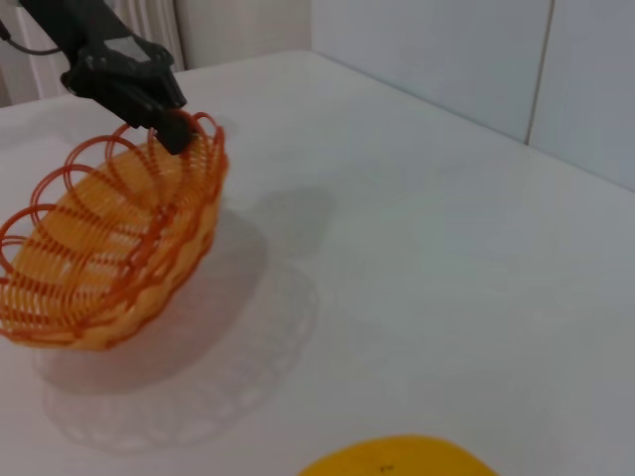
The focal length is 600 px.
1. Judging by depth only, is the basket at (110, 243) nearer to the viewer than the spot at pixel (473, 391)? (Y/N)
N
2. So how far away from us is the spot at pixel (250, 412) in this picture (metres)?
It's about 0.296m away.
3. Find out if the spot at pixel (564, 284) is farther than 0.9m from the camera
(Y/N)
N
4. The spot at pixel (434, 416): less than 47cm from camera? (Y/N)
Y
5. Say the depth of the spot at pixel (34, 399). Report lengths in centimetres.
About 30.8cm from the camera.
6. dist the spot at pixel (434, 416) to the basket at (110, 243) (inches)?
About 8.3in, straight-line.
